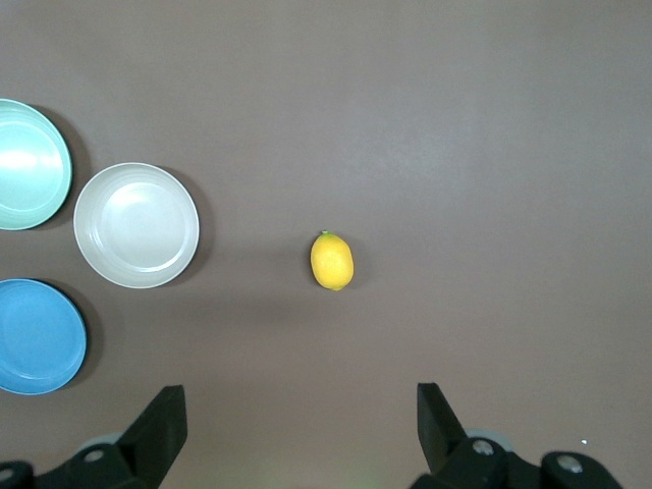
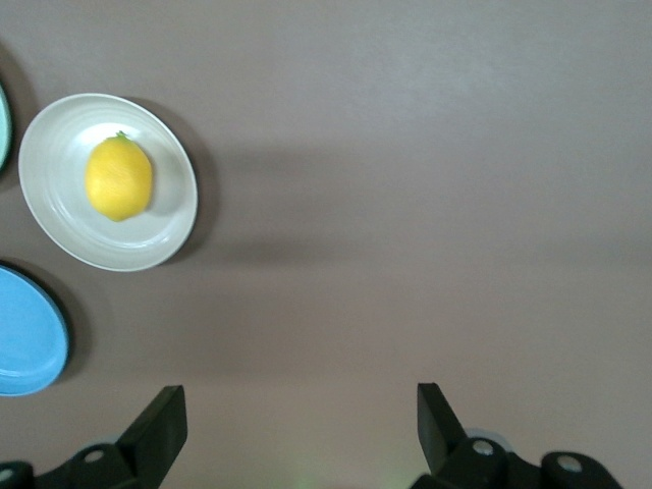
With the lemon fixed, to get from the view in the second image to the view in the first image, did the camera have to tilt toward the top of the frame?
Yes.
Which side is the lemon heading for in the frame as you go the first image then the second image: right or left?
Left.
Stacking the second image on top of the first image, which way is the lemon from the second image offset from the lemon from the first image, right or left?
Left.
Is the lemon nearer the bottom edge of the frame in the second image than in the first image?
No.
